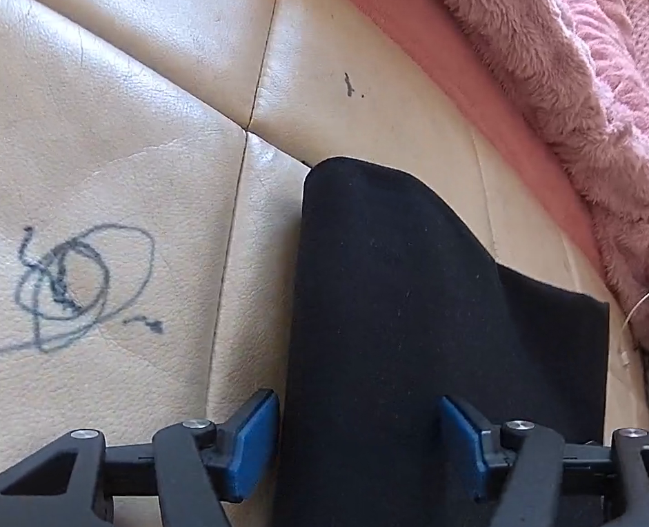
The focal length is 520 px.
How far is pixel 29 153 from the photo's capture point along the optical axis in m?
0.127

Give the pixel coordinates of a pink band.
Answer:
(426, 27)

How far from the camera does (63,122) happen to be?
0.452 feet

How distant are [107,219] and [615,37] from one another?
1187mm

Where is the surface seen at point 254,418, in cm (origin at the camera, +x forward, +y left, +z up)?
(12.1, 1.7, -3.8)

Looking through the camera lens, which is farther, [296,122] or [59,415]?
[296,122]

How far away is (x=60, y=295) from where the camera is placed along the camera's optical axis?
4.88 inches

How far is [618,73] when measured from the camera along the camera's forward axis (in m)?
0.805

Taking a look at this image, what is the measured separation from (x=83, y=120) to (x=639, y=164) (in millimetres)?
655

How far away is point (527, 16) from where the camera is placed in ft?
1.325

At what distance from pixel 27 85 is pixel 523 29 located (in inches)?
16.55

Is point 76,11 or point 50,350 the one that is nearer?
point 50,350

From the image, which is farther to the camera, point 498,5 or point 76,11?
point 498,5

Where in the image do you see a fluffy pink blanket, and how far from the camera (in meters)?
(530, 27), 0.412 meters

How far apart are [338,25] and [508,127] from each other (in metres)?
0.253

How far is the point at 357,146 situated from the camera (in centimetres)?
25.3

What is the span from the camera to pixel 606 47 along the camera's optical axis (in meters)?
0.867

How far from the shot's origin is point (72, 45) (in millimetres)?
146

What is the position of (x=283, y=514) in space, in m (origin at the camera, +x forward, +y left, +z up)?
(0.134, 0.013, -0.071)
